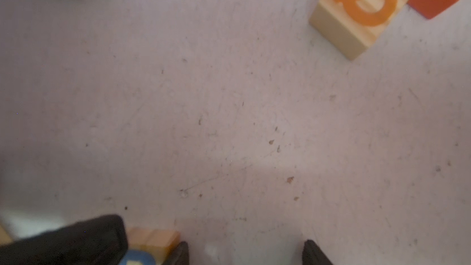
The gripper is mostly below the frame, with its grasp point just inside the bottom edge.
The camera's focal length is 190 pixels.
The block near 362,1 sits 0.121 metres from the gripper's fingertips.
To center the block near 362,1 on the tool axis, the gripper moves 0.049 metres to the right and 0.103 metres up.
